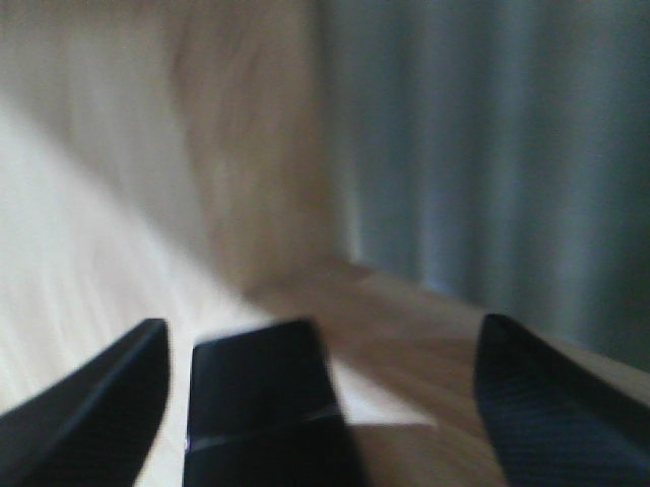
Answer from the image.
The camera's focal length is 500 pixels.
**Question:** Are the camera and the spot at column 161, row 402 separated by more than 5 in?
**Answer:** no

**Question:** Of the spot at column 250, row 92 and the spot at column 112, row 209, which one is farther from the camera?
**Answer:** My answer is the spot at column 250, row 92.

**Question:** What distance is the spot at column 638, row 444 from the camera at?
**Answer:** I'd estimate 2.7 in.

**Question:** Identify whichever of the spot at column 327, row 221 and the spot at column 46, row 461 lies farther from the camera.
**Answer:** the spot at column 327, row 221

